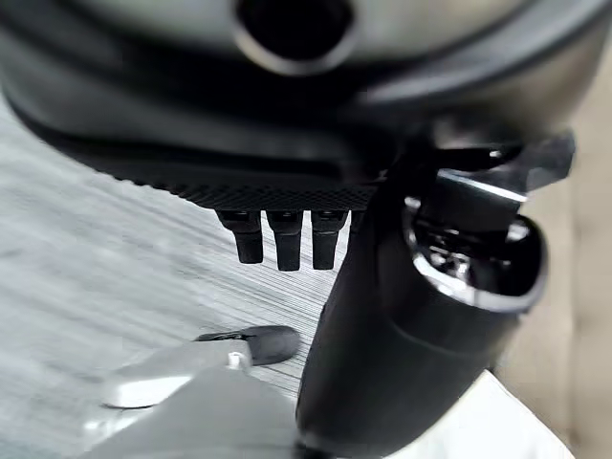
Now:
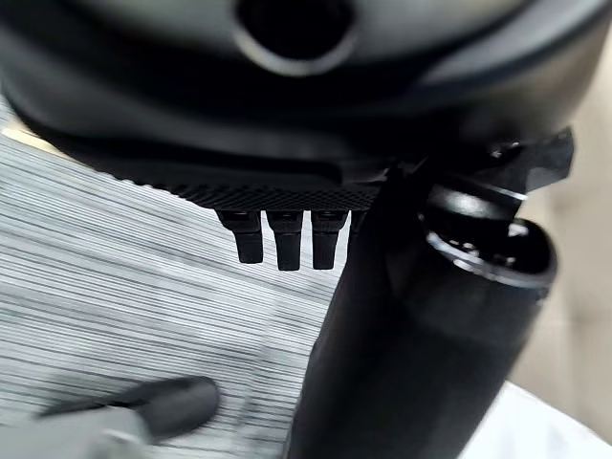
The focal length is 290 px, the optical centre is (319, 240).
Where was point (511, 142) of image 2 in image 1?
on the gripper
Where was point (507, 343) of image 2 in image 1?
on the gripper
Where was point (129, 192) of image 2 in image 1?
hidden
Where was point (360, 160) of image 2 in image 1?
on the gripper
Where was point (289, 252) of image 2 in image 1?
on the gripper
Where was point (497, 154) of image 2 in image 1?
on the gripper
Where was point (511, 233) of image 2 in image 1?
on the gripper
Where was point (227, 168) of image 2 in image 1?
on the gripper
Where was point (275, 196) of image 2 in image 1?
on the gripper
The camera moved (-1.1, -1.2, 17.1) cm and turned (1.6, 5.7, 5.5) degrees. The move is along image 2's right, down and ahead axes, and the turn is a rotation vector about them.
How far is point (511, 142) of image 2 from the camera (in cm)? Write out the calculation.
Match in image 1: it moves with the camera, so can't triangulate
Estimated depth: about 5.9 cm
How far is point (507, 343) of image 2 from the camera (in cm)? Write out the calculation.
Match in image 1: it moves with the camera, so can't triangulate
Estimated depth: about 6.1 cm
